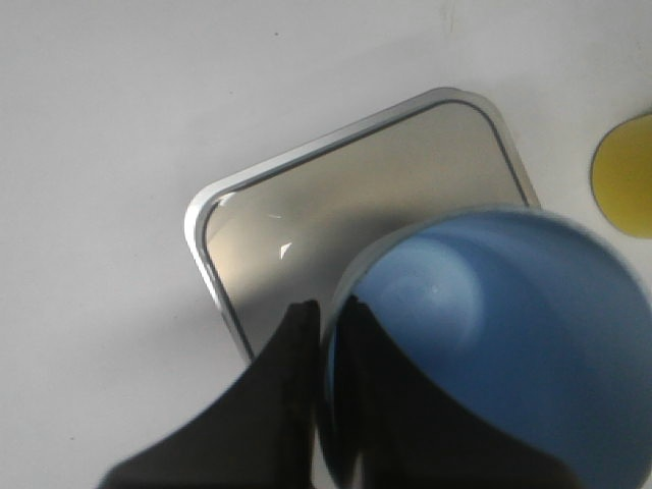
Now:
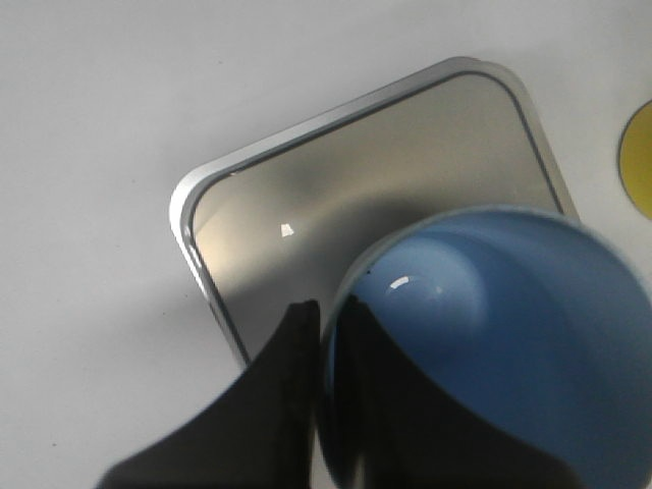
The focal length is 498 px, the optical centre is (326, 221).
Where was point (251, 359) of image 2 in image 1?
[254, 359]
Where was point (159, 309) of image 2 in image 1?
[172, 313]
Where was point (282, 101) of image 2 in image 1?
[285, 125]
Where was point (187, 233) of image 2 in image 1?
[200, 243]
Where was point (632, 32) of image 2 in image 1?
[600, 64]
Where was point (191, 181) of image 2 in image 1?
[204, 196]
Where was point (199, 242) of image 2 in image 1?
[210, 251]
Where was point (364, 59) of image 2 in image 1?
[358, 89]
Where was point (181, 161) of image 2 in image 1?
[194, 179]
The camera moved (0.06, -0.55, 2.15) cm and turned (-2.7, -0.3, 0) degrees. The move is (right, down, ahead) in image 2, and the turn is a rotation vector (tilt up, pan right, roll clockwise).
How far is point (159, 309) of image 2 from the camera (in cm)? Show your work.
Match in image 1: (172, 313)
Lens distortion: small
Without the rotation = (172, 313) rotated by (2.7, 0.3, 0) degrees = (176, 289)
Disparity in y = 289 - 309 = -20 px
Pixels from centre = 289 - 221 = 68 px
Depth = (focal length * move down - pixels from centre * move ahead) / disparity = (498 * (-0.55) - 68 * 2.15) / (-20) = (-273.9 - 146.2) / (-20) = -420.1 / (-20) = 21.0 cm
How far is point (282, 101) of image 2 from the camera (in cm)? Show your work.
Match in image 1: (285, 125)
Lens distortion: small
Without the rotation = (285, 125) rotated by (2.7, 0.3, 0) degrees = (287, 100)
Disparity in x = 287 - 282 = 5 px, too small to triangulate
Depth by eye: about 21.1 cm
